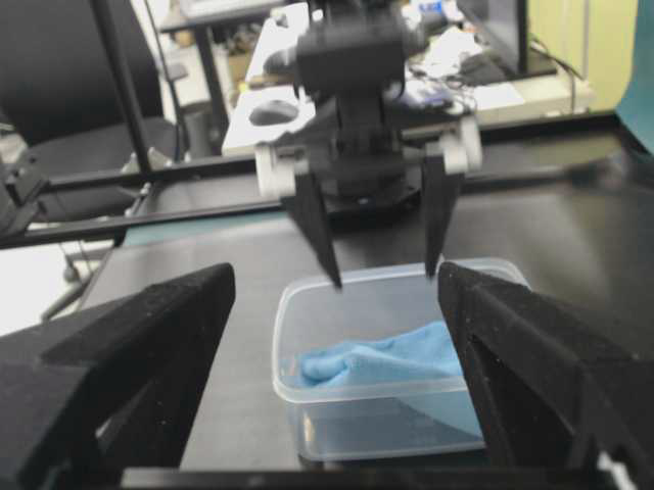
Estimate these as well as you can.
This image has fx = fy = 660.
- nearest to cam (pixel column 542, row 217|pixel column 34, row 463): pixel column 34, row 463
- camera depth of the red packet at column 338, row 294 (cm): red packet not visible
